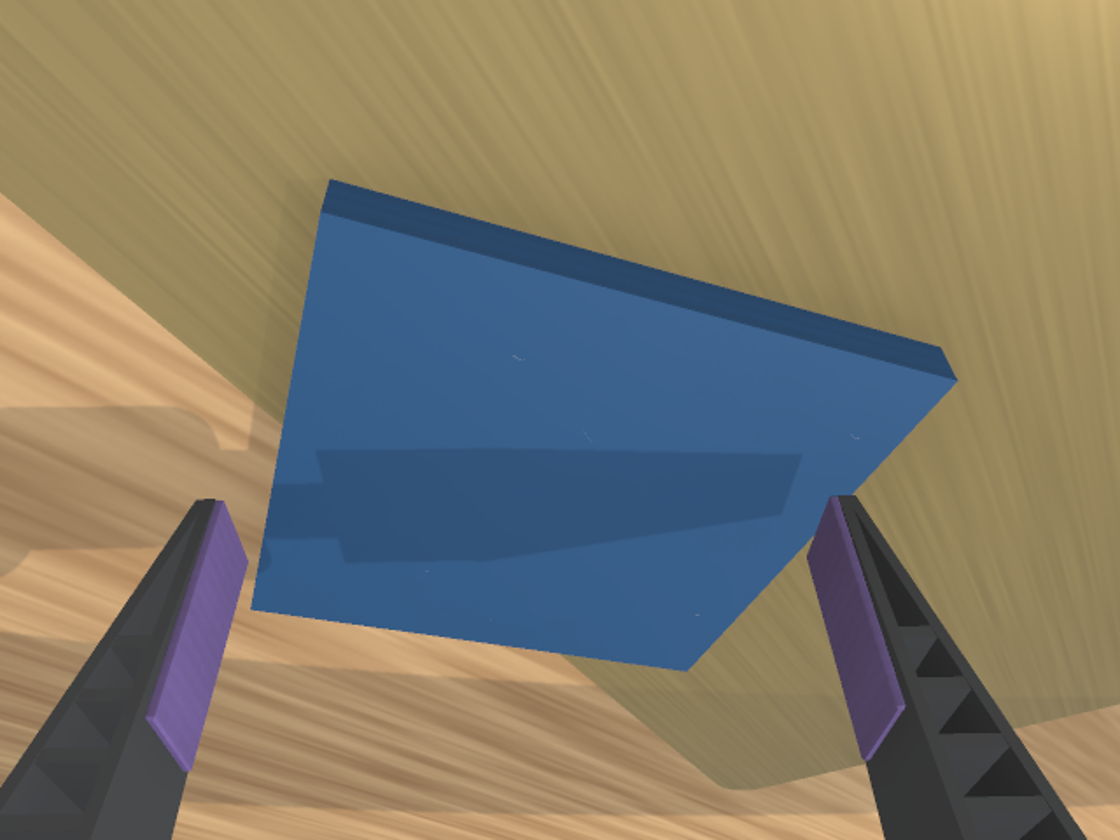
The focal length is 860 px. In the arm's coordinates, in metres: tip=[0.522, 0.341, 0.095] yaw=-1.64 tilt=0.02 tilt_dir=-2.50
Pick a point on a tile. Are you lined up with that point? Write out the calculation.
Tile: pixel (559, 438)
Going straight down, the gripper lands at: (529, 487)
Offset right in the image ≈ 0.004 m
Offset up in the image ≈ 0.011 m
Image right, in the arm's axes = (cos(yaw), sin(yaw)) = (cos(-1.64), sin(-1.64)) = (-0.069, -0.998)
Image up, in the arm's axes = (-sin(yaw), cos(yaw)) = (0.998, -0.069)
Move = offset right · image right + offset up · image up = 0.004 · (-0.069, -0.998) + 0.011 · (0.998, -0.069) = (0.011, -0.005) m
Target = tip + move = (0.522, 0.341) + (0.011, -0.005) = (0.533, 0.336) m
Length of the move = √(0.011² + (-0.005)²) = 0.012 m
Lined up (within 0.02 m)? 0.012 < 0.02, so yes
